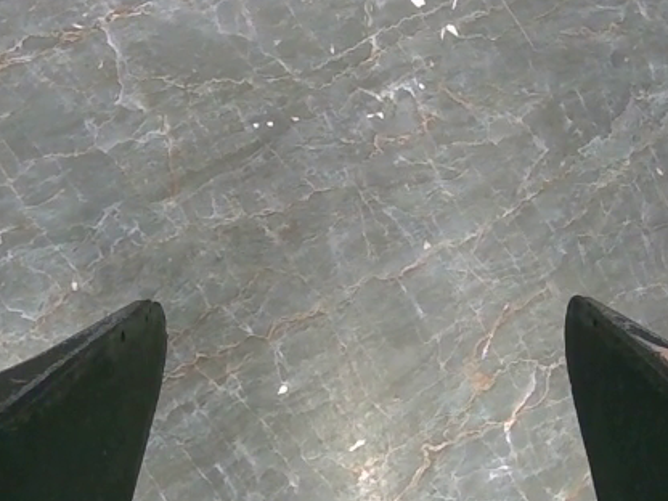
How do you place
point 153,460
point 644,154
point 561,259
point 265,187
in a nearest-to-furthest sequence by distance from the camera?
point 153,460 → point 265,187 → point 561,259 → point 644,154

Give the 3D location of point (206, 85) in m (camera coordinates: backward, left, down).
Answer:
(-0.348, 0.063, -0.082)

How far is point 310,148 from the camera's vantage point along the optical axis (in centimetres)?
35.8

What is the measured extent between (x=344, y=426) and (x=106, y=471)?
0.766ft

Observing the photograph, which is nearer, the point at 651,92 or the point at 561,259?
the point at 561,259

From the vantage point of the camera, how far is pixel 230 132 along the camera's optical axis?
34.8 centimetres

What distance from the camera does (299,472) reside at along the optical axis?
333 millimetres

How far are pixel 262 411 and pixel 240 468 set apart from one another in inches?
1.06

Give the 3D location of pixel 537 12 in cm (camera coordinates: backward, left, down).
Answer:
(-41.2, -12.4, -14.6)

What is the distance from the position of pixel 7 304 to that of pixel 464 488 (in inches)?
9.25

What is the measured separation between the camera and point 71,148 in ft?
1.068

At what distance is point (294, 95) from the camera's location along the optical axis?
36.0 centimetres

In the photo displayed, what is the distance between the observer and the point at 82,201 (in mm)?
324

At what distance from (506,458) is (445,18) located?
246mm

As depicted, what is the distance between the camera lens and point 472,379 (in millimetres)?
365

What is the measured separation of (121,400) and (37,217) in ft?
0.718

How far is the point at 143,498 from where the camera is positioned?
0.313 metres

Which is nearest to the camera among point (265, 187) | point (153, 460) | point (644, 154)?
point (153, 460)

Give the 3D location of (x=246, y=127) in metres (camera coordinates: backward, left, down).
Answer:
(-0.351, 0.044, -0.062)

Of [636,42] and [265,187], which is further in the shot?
[636,42]

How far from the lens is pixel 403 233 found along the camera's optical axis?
0.366m

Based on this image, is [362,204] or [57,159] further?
[362,204]

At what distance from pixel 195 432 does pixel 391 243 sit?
13.4 centimetres
